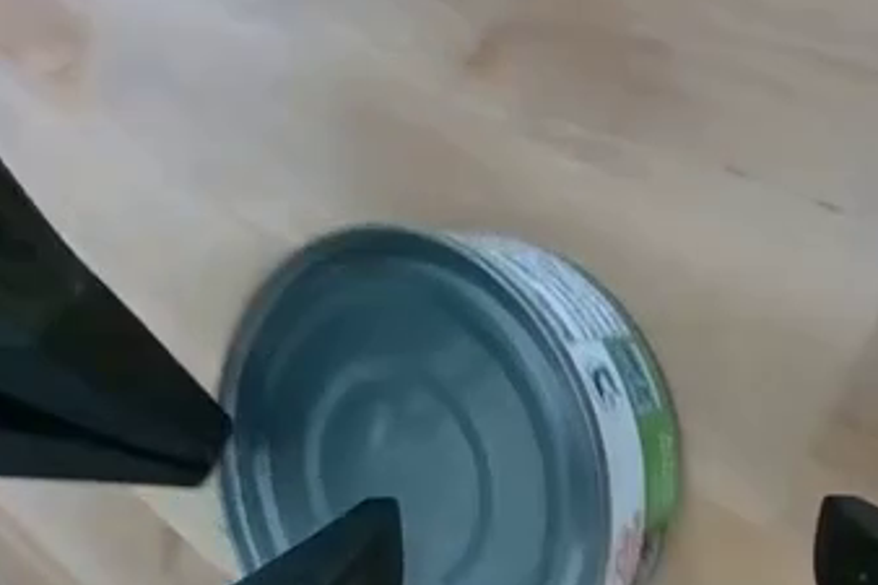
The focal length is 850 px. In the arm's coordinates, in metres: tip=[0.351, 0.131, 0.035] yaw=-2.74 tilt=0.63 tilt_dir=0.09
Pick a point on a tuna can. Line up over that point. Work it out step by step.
Tuna can: at (445, 378)
Where the gripper would land: (753, 475)
Gap right in the image: about -0.038 m
Gap up in the image: about 0.017 m
Image right, in the arm's axes = (cos(yaw), sin(yaw)) = (cos(-2.74), sin(-2.74)) = (-0.920, -0.391)
Image up, in the arm's axes = (-sin(yaw), cos(yaw)) = (0.391, -0.920)
Move = gap right * image right + gap up * image up = -0.038 * (-0.920, -0.391) + 0.017 * (0.391, -0.920) = (0.042, -0.001) m
Goal = tip + move = (0.351, 0.131) + (0.042, -0.001) = (0.393, 0.130) m
Length of the move = sqrt(0.042^2 + (-0.001)^2) = 0.042 m
Lined up before the move (within 0.02 m)? 0.042 >= 0.02, so no
